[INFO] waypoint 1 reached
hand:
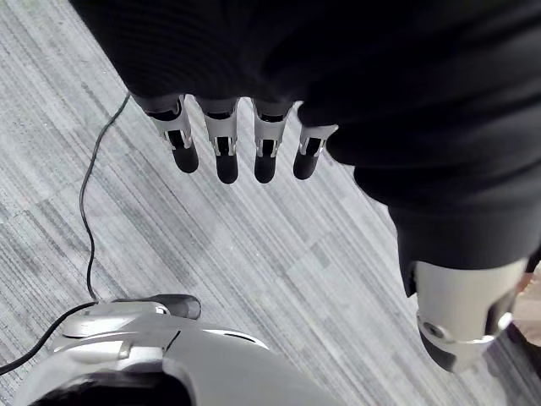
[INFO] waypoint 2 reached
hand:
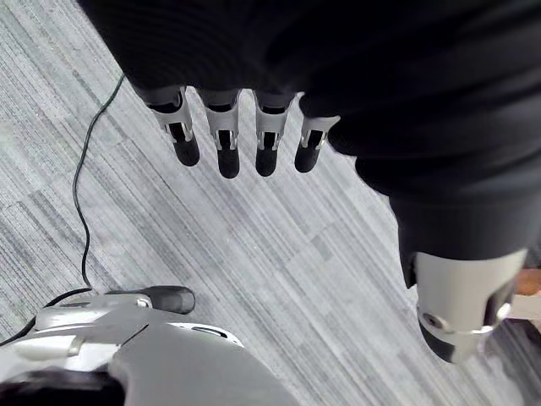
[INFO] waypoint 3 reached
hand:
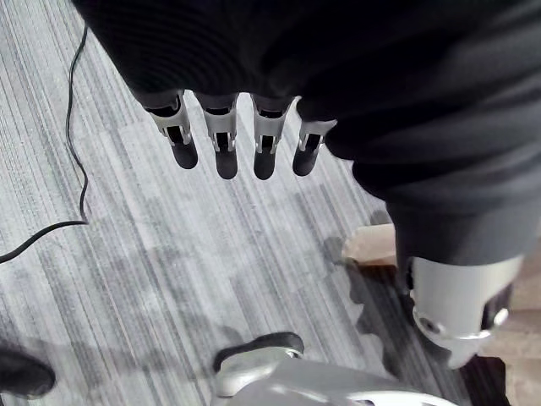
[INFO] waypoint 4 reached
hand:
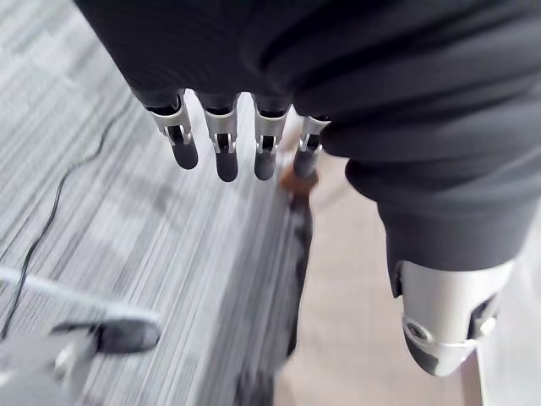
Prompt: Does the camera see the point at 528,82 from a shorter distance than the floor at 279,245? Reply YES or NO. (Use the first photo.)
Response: YES

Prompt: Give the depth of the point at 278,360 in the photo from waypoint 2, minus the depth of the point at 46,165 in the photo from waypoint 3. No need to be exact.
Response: 10 cm

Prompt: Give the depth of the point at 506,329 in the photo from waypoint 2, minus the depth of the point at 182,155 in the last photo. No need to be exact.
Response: 66 cm

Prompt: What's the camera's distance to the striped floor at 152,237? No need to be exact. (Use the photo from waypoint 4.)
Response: 58 cm

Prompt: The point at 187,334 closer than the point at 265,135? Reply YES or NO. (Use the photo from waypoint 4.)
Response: NO

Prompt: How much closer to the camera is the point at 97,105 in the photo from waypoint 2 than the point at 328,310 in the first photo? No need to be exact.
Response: 13 cm

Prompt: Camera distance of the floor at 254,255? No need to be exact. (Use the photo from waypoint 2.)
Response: 62 cm

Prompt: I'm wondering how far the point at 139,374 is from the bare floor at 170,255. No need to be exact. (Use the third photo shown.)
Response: 23 cm

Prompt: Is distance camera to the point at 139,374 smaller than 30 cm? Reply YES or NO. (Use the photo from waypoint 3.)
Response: NO

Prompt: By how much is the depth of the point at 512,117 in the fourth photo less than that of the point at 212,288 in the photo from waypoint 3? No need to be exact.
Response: 50 cm

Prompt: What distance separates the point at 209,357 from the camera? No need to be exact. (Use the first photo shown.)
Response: 19 cm

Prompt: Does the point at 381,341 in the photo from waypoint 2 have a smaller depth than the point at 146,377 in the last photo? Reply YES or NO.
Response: NO

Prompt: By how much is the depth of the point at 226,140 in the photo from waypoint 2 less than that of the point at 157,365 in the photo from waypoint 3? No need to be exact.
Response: 34 cm

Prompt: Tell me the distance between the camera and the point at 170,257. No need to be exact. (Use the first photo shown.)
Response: 59 cm

